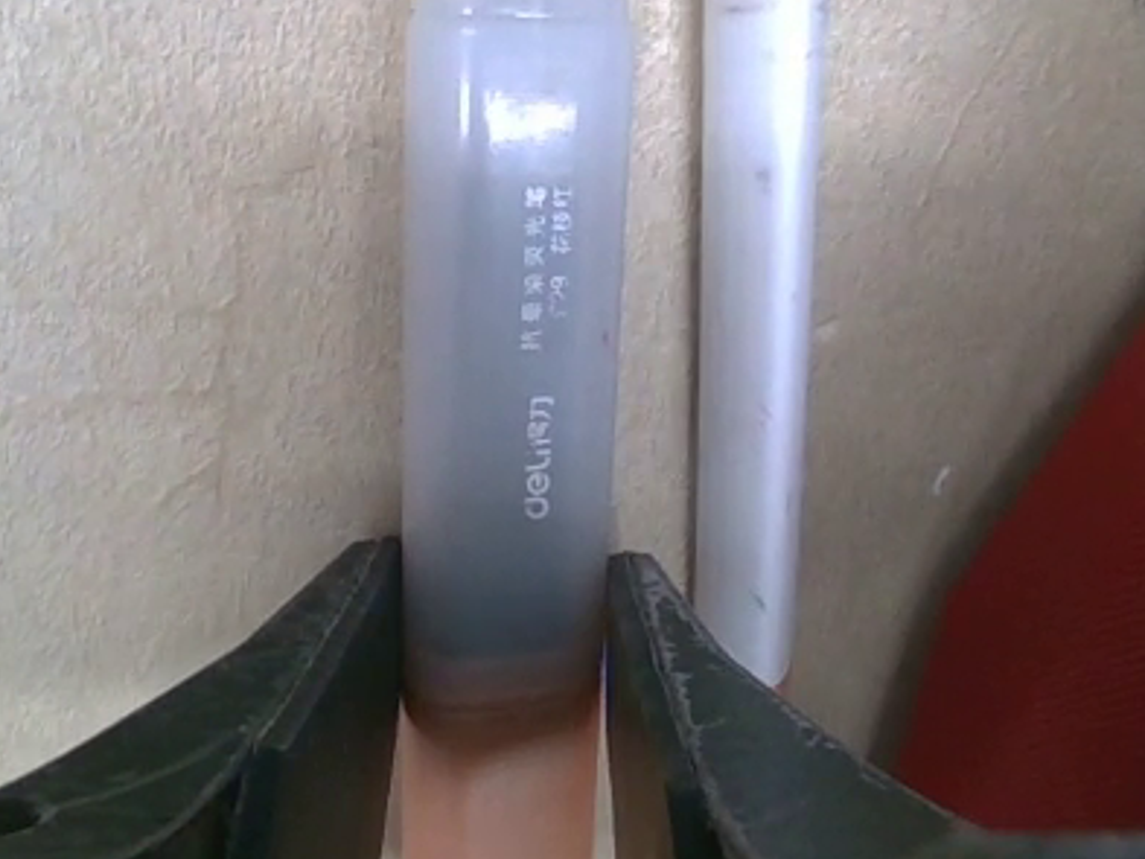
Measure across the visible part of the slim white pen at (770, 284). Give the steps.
Actual size: about 1.3 cm
Edge pixels: (697, 281), (810, 287)
Size in the image = sqrt((810 - 697)^2 + (287 - 281)^2) = 113 px
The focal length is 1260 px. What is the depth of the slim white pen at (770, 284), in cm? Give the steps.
Distance from the camera = focal length * actual size / size in the image = 1260 * 1.3 / 113 = 14.5 cm
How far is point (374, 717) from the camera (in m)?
0.131
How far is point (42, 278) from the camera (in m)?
0.132
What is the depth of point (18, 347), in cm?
13.4
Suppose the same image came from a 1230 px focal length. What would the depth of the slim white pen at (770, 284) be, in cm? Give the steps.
Distance from the camera = focal length * actual size / size in the image = 1230 * 1.3 / 113 = 14.2 cm
